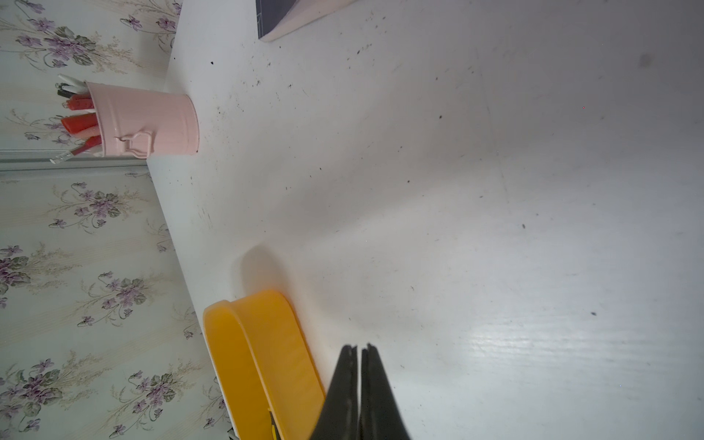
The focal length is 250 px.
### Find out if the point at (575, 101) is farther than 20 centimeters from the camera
No

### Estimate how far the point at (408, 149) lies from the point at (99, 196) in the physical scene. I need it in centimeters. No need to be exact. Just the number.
81

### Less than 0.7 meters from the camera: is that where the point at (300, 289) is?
Yes

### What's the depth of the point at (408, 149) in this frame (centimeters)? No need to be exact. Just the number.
17

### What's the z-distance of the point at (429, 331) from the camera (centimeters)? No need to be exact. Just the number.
19

